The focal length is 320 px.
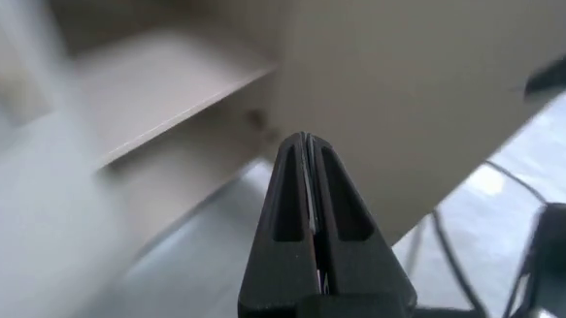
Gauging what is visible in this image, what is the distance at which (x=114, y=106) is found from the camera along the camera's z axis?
1.590 ft

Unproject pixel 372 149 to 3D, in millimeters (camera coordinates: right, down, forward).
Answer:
(186, -19, 655)

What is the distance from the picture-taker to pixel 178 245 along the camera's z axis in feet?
2.641

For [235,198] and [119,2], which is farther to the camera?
[235,198]

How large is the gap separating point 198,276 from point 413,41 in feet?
2.244

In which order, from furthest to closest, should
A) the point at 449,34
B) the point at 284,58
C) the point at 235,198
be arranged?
the point at 235,198, the point at 284,58, the point at 449,34

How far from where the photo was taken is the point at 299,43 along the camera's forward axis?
2.003 feet

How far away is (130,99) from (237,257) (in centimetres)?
49.4

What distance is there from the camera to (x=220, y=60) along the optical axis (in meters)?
0.622

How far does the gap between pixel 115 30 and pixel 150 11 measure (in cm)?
11.0

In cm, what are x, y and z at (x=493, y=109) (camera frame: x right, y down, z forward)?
(32.8, -7.8, 48.8)

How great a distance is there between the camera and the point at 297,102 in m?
0.699

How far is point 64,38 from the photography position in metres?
0.550

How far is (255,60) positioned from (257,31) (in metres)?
0.064

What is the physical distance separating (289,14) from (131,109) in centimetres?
32.9

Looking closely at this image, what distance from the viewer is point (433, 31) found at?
470 millimetres

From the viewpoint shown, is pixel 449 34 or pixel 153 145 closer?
pixel 449 34

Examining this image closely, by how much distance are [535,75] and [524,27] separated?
0.227ft

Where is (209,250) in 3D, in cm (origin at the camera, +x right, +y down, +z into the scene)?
(-19.1, 23.9, 81.7)

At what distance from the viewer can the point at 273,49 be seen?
0.657m

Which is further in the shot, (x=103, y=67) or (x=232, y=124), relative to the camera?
(x=232, y=124)

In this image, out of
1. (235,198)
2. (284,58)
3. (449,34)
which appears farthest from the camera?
(235,198)

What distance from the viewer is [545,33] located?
1.325 ft
